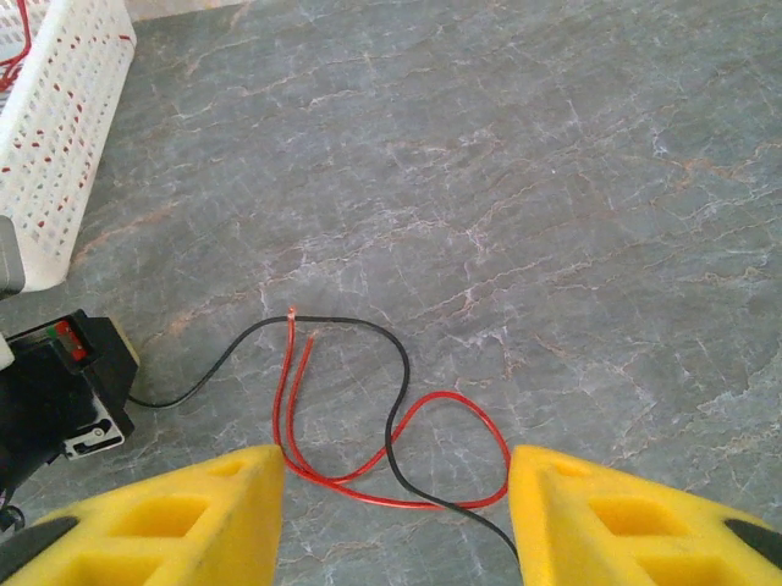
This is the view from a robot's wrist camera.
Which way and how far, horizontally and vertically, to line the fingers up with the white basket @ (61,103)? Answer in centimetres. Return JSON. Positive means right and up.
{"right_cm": -24.3, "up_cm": 4.4}
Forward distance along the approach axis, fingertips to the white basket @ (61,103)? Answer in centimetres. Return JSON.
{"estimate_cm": 29.8}
